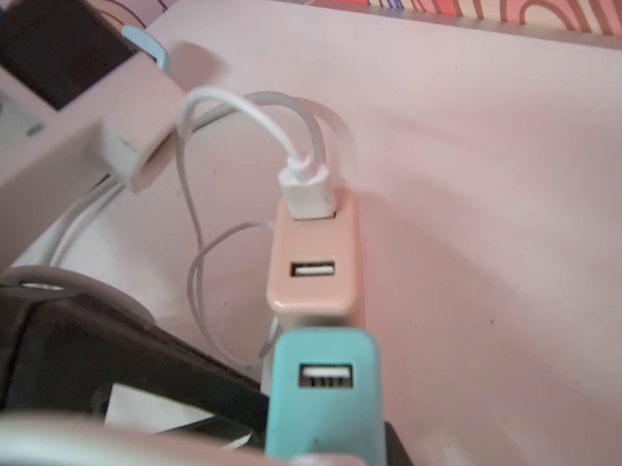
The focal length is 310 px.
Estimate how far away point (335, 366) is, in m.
0.078
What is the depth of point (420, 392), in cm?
13.2
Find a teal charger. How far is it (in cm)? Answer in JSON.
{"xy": [324, 418], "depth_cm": 7.2}
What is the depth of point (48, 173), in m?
0.088
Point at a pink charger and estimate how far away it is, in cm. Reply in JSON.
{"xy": [312, 263], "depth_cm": 9.2}
